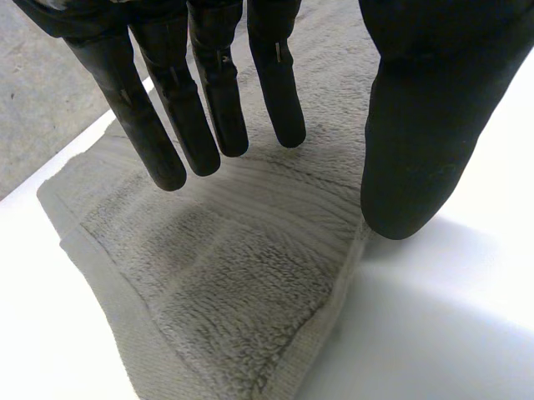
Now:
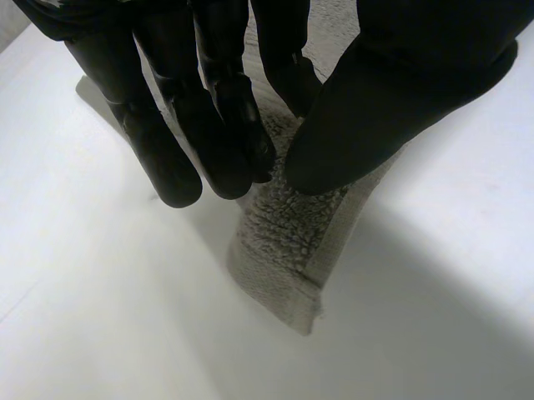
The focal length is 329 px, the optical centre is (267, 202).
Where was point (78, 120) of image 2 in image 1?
[49, 285]
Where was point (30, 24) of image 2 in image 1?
[27, 179]
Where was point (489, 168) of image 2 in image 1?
out of view
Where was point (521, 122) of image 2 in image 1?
out of view
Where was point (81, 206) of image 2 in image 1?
out of view
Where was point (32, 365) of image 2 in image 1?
out of view
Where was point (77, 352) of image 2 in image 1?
out of view
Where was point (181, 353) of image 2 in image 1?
out of view
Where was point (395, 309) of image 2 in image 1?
out of view
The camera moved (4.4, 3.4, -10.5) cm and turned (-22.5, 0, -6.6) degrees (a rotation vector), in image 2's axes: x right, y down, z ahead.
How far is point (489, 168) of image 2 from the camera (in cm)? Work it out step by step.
In image 1: out of view, so can't triangulate
Depth by eye ~ 14.5 cm
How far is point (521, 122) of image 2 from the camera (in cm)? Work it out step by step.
In image 1: out of view, so can't triangulate
Depth by eye ~ 14.8 cm
